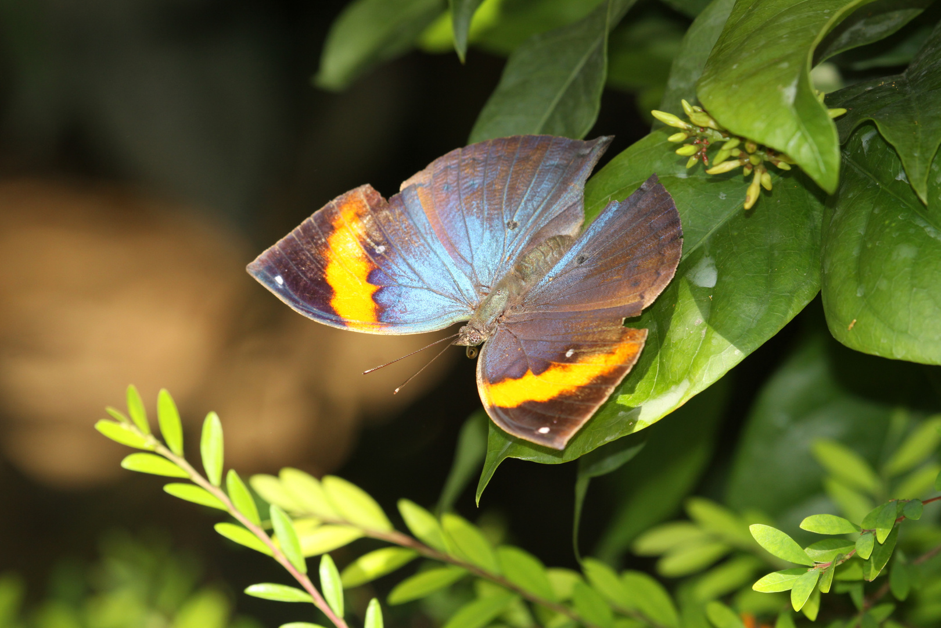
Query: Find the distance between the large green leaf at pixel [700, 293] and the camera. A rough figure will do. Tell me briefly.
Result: Looking through the camera, the large green leaf at pixel [700, 293] is about 18 cm away.
